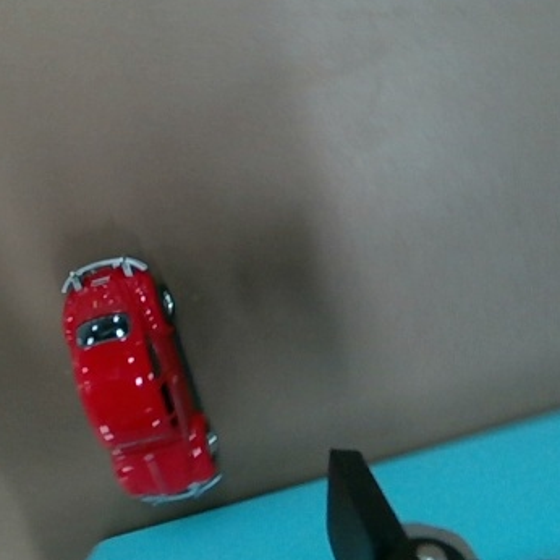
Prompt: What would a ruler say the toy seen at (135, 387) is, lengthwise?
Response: Approx. 10.8 centimetres.

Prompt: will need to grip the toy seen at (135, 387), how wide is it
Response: Approx. 4.5 centimetres.

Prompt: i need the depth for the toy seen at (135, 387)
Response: Approx. 24.4 centimetres.

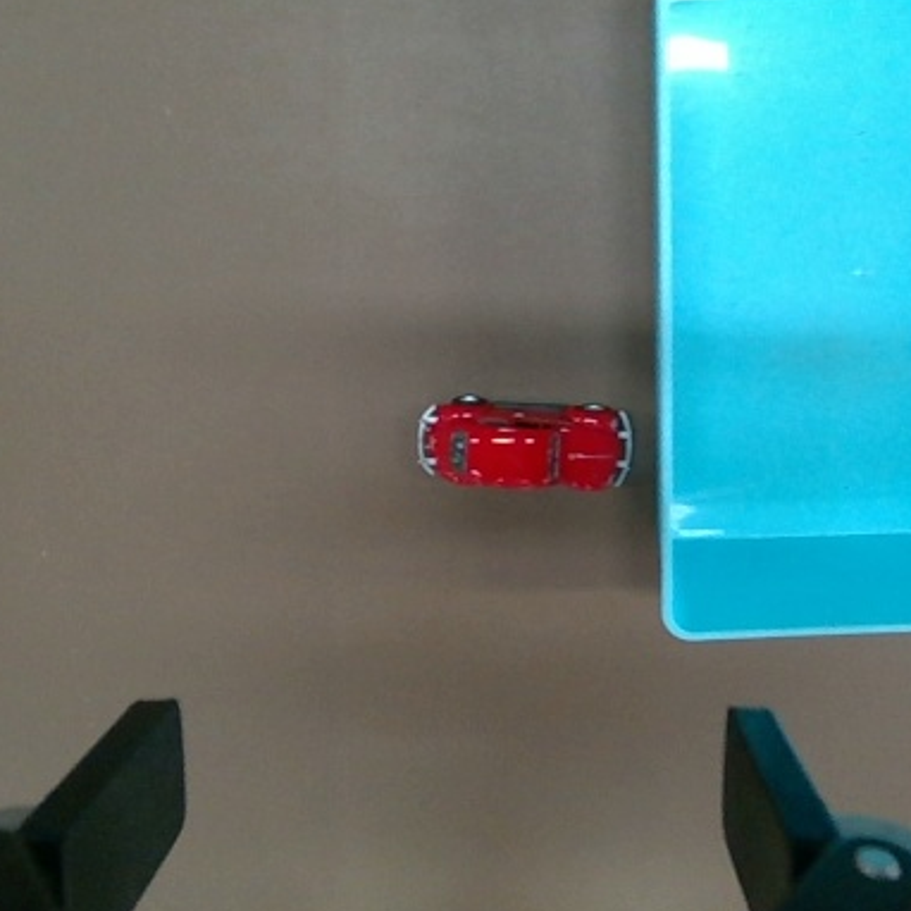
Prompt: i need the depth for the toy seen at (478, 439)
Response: Approx. 48.2 centimetres.

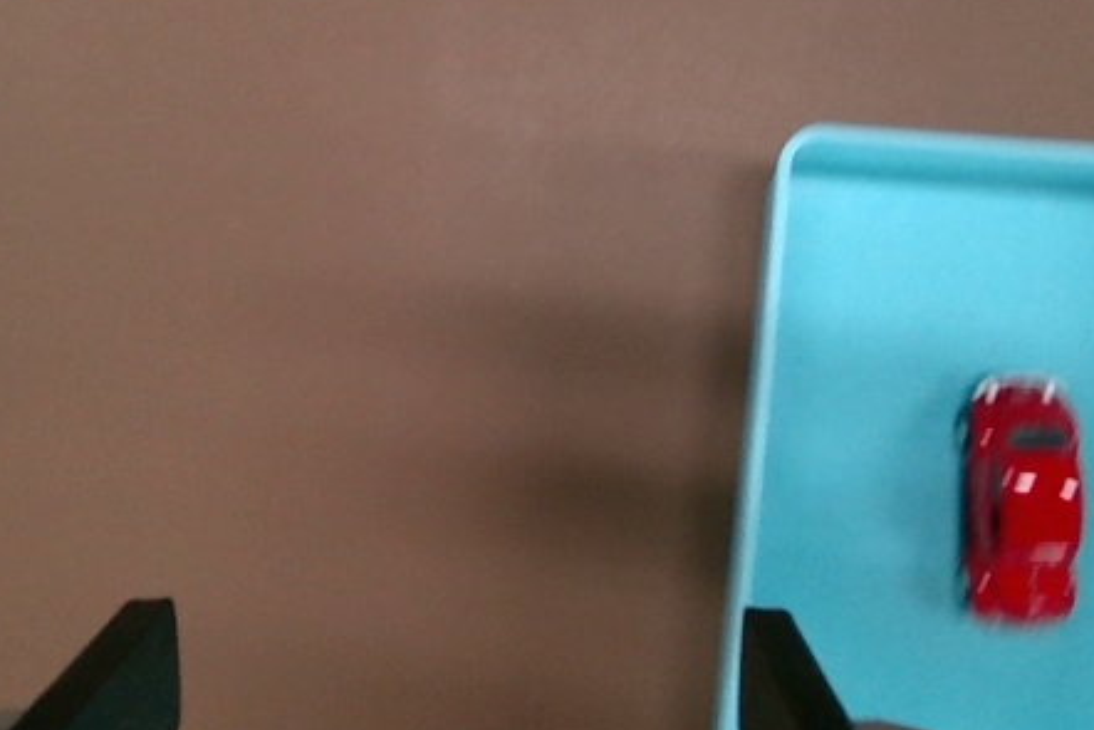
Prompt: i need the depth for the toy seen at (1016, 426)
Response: Approx. 40.9 centimetres.

